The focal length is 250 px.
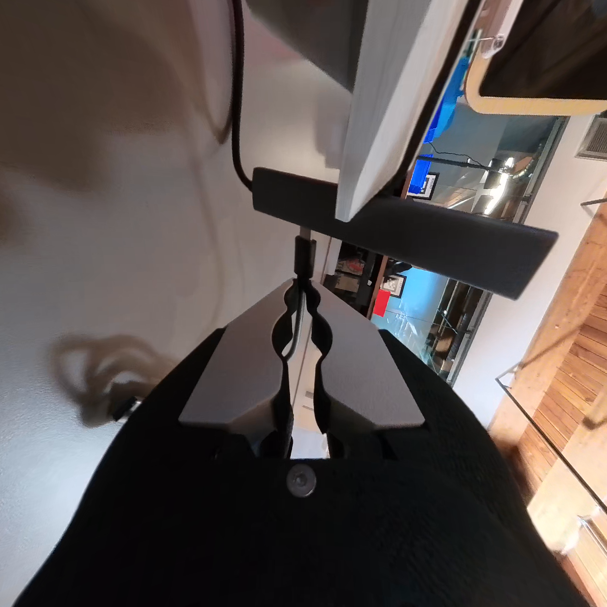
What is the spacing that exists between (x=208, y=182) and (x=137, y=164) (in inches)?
1.69

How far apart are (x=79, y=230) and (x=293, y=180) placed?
7.9 cm

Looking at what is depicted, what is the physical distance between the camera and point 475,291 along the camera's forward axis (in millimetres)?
3628

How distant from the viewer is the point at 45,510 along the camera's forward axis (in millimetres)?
99

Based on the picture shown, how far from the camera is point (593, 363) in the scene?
9.526 ft

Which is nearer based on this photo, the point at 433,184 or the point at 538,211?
the point at 433,184

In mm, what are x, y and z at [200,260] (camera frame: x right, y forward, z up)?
(-60, 148, 25)

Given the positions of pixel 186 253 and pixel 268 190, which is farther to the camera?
pixel 186 253

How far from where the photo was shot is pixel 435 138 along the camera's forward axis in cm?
321.9

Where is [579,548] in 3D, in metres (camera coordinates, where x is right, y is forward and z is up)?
(2.733, 2.526, -2.435)

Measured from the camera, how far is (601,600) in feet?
7.353

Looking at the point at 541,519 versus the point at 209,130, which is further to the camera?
the point at 541,519

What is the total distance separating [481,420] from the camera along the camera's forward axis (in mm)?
3895

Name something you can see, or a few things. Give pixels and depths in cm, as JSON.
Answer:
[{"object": "hub", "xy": [426, 236], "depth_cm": 9.0}]

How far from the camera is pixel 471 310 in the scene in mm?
3680

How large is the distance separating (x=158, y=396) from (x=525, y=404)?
193.03 inches

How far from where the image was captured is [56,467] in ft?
0.326

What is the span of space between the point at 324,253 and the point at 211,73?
0.382 meters
